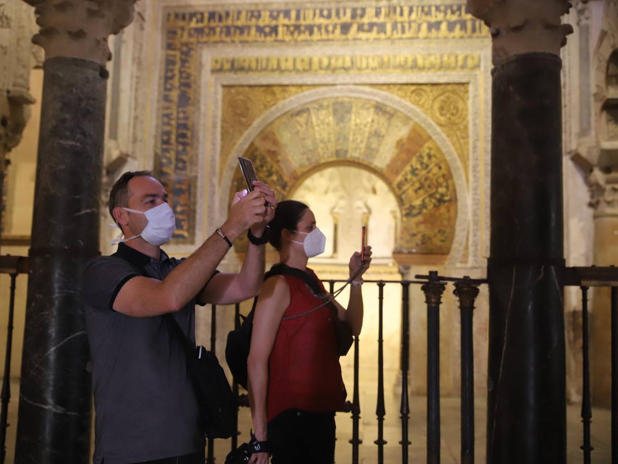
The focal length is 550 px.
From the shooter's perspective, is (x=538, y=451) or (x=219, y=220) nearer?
(x=538, y=451)

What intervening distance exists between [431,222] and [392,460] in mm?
3768

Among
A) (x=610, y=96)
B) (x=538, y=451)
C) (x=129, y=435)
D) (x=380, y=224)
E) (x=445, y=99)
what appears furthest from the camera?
(x=380, y=224)

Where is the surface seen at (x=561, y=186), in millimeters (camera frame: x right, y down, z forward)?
(1373, -245, 3039)

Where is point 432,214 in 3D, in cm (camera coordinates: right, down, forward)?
(166, -24, 749)

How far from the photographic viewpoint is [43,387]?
9.93ft

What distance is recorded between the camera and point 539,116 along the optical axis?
3.02 metres

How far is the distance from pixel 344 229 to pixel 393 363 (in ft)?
8.51

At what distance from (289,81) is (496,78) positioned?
16.0ft

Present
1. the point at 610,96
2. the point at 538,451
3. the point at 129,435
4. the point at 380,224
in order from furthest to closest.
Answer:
the point at 380,224 → the point at 610,96 → the point at 538,451 → the point at 129,435

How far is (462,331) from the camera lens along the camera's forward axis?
10.2 ft

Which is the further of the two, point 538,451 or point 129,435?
point 538,451

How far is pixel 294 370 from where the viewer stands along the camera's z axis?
2029 millimetres

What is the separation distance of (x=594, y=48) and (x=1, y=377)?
903 cm

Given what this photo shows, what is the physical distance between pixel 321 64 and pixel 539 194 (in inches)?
209

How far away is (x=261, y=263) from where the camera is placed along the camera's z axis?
5.96 ft

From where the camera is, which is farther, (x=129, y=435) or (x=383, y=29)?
(x=383, y=29)

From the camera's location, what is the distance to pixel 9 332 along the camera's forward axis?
10.2 ft

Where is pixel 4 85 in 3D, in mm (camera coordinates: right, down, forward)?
(-3155, -1518, 5650)

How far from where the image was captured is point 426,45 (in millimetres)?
7602

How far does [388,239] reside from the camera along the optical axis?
411 inches

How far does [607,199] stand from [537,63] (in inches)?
172

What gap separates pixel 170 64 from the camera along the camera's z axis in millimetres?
7842
